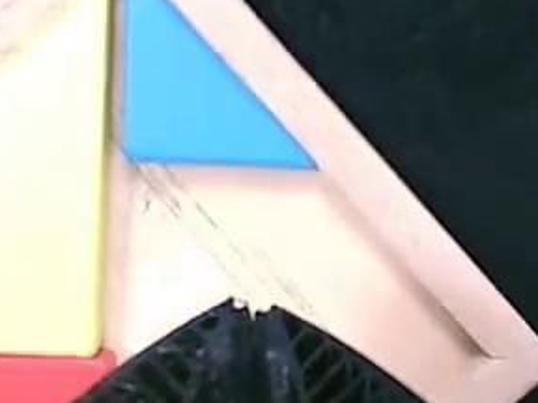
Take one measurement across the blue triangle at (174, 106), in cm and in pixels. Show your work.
Actual size ≈ 2.5 cm
Opposite edges: (123, 153), (224, 62)
Apparent size = √((224 - 123)² + (153 - 62)²) = 136 px
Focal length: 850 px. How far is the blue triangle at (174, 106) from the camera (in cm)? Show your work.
Distance = focal length · actual size / apparent size = 850 · 2.5 / 136 = 15.6 cm
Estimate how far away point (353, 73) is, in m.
0.159
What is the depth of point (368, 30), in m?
0.158
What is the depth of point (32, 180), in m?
0.154
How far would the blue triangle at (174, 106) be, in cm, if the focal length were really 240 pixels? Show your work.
Distance = focal length · actual size / apparent size = 240 · 2.5 / 136 = 4.4 cm
